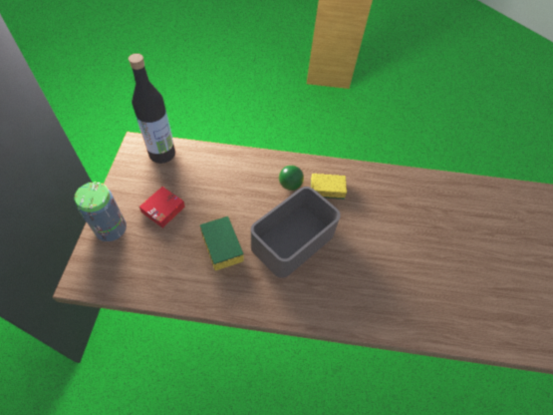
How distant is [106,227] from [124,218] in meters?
0.064

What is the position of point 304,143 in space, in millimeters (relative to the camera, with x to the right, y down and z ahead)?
(151, -351, 2153)

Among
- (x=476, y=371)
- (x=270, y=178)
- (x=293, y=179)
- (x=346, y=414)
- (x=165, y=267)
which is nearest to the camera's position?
(x=165, y=267)

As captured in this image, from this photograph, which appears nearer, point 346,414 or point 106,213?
point 106,213

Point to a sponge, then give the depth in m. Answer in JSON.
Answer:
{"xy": [329, 186], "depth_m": 1.020}

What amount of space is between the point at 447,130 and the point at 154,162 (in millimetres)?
1805

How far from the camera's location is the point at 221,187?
1.036 m

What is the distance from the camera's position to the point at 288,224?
38.48 inches

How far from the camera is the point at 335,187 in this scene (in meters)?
1.020

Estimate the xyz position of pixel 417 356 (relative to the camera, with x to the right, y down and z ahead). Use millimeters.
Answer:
(557, 588, 1540)

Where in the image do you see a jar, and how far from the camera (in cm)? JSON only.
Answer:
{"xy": [100, 211], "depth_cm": 82.5}

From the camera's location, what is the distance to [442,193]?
106.7 centimetres

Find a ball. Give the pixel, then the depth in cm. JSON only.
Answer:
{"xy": [291, 178], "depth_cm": 99.1}

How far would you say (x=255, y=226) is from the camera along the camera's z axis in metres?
0.883

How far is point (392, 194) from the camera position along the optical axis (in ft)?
3.462

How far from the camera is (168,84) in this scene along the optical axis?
2.366 meters

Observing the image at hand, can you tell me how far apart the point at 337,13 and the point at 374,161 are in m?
0.782

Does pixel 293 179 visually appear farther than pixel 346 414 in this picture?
No

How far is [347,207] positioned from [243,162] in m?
0.310

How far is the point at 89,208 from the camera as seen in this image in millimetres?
808
